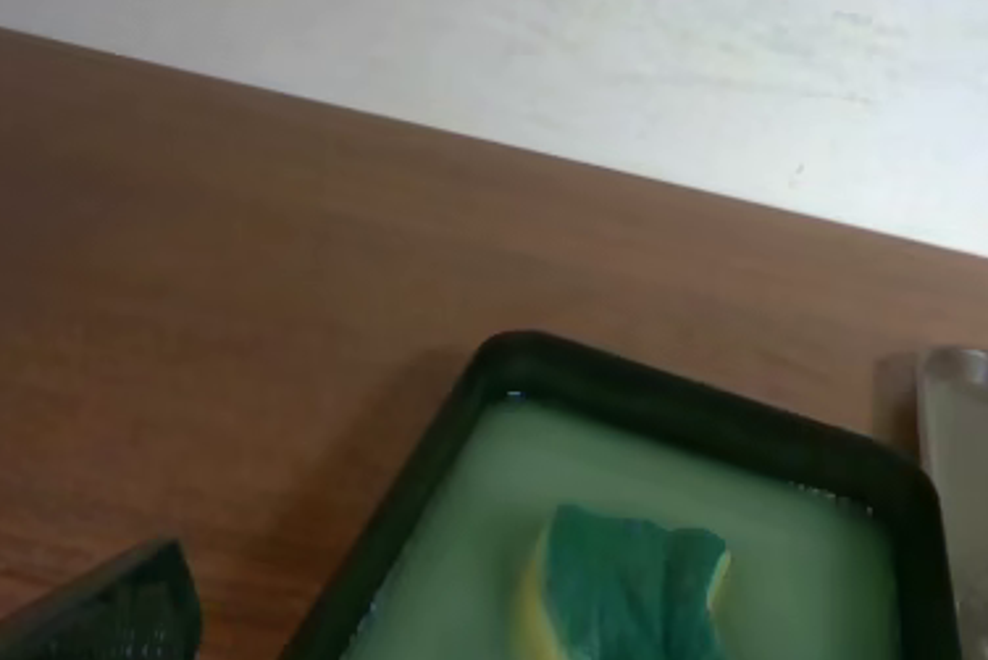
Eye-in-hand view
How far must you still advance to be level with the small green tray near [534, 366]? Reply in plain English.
In the gripper's forward direction, the gap from the tips to the small green tray near [534, 366] measures 240 millimeters.
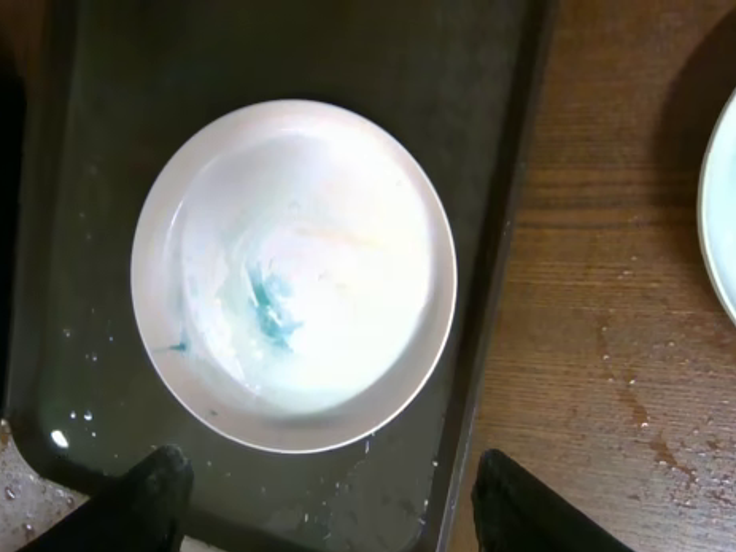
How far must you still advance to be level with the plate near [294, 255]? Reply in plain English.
In the gripper's forward direction, the gap from the tips to the plate near [294, 255] measures 197 millimeters.
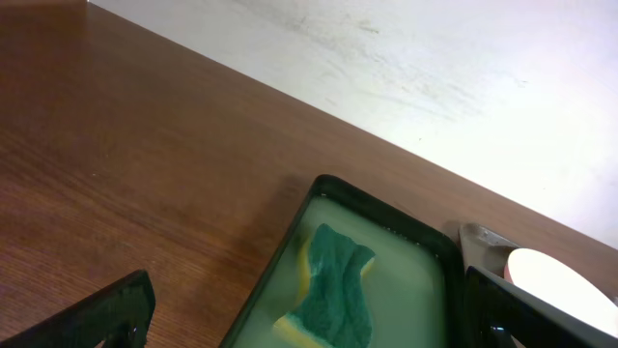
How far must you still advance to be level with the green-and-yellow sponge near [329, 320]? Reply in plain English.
In the gripper's forward direction, the gap from the tips to the green-and-yellow sponge near [329, 320] measures 97 millimeters.
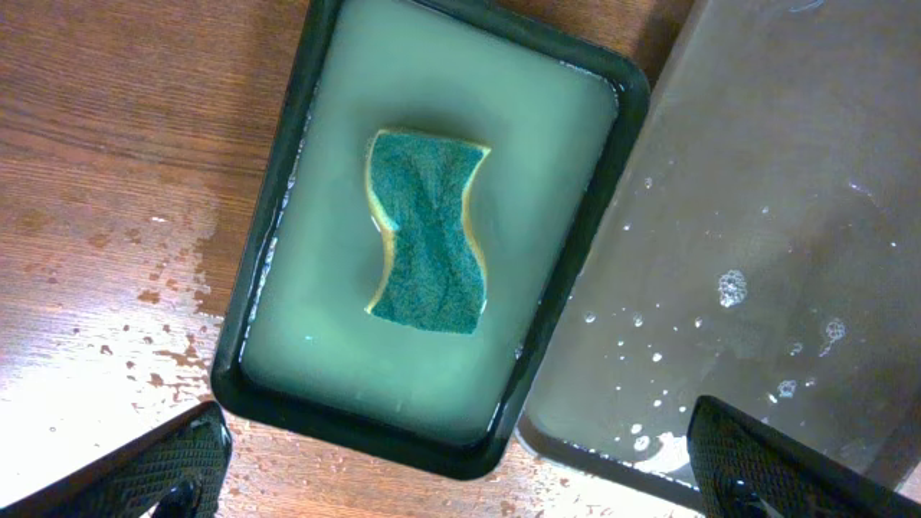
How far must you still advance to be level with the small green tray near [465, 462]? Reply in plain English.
In the gripper's forward direction, the gap from the tips to the small green tray near [465, 462] measures 158 millimeters.
